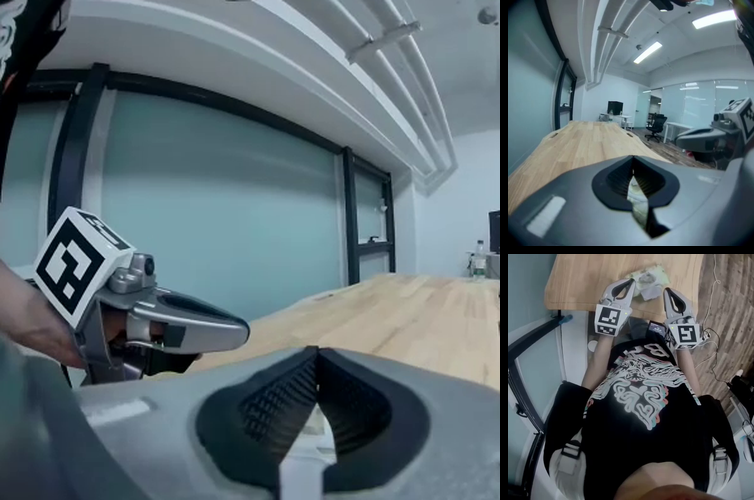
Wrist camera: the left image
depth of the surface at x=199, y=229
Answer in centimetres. 97 cm
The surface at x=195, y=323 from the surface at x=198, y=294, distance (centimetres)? 84 cm
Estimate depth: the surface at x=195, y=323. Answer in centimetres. 16 cm
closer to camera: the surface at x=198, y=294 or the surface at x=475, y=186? The surface at x=198, y=294
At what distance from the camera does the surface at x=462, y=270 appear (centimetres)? 162 cm
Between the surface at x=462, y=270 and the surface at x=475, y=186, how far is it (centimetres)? 128 cm
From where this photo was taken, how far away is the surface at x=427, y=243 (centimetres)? 212 cm
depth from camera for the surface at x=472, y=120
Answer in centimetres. 124 cm
